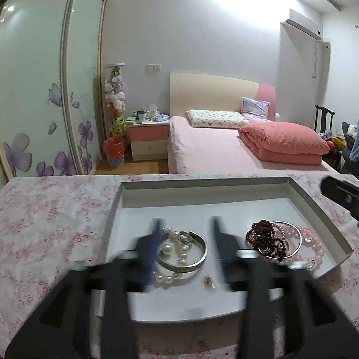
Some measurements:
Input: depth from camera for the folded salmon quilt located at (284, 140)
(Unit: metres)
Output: Roughly 1.012 metres
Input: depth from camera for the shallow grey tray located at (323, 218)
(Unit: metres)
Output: Roughly 0.201 metres
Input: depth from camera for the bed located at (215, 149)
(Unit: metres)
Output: Roughly 1.242 metres
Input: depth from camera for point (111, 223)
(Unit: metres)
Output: Roughly 0.203 metres
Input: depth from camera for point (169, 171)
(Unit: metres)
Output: Roughly 1.501 metres
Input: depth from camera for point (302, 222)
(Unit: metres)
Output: Roughly 0.230 metres
